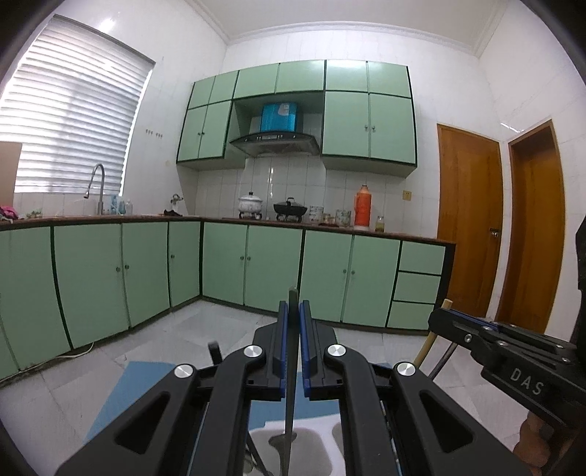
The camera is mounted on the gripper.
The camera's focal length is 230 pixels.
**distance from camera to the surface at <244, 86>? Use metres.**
1.75

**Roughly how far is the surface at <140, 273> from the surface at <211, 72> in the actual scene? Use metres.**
2.65

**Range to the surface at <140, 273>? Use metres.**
1.24

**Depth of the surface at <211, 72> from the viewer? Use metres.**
2.13

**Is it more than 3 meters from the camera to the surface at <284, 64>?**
no

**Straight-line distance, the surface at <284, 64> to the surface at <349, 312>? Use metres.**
2.32

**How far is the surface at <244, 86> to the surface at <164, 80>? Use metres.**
0.88

